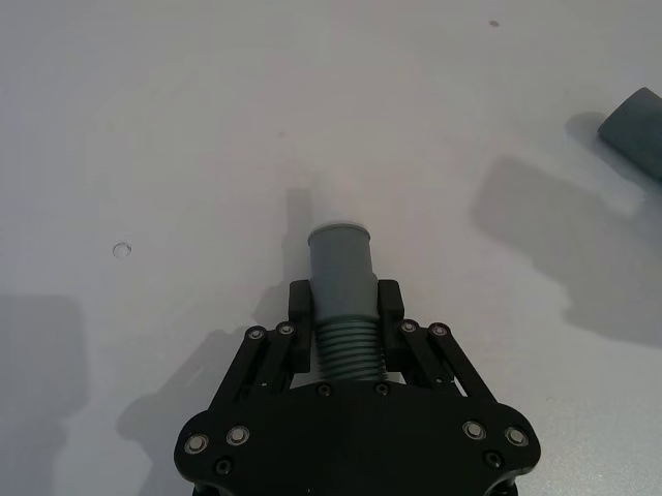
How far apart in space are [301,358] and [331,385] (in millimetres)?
33

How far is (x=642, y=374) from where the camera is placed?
179 millimetres

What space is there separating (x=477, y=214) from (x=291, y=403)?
0.137m

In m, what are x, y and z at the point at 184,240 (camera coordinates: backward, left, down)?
(-0.172, 0.061, -0.004)

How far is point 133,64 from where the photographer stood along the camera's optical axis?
0.207 meters

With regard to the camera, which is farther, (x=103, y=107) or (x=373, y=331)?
(x=103, y=107)

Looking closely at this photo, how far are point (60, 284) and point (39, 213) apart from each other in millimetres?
34

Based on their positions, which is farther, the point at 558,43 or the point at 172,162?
the point at 558,43

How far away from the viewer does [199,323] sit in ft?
0.525

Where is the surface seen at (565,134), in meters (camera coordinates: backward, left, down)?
(-0.234, -0.137, -0.067)

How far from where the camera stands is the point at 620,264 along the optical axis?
201 millimetres

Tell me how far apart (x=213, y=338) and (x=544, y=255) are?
158mm

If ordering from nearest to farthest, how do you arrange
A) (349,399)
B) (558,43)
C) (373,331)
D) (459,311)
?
(349,399)
(373,331)
(459,311)
(558,43)

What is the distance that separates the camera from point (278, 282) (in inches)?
6.74

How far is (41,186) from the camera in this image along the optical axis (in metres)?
0.172

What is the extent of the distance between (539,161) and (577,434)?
138 mm

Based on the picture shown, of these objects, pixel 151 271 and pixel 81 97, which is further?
pixel 81 97

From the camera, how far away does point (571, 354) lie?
0.584ft

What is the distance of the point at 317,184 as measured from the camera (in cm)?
19.3

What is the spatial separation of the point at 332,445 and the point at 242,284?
8.6 cm

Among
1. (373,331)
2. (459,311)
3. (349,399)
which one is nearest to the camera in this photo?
(349,399)

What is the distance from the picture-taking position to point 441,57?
24.6 centimetres

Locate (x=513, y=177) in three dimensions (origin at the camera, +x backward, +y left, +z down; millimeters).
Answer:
(-215, -97, -38)
